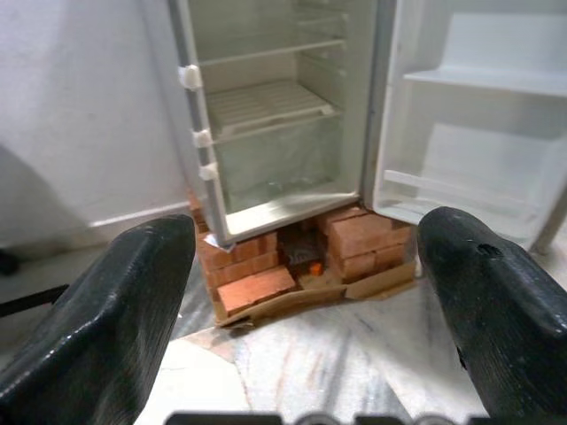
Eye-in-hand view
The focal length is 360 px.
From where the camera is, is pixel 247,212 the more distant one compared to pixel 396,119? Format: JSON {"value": true}
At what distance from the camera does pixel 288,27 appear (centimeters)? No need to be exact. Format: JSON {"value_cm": 103}
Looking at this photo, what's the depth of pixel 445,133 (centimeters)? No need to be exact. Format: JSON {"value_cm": 81}
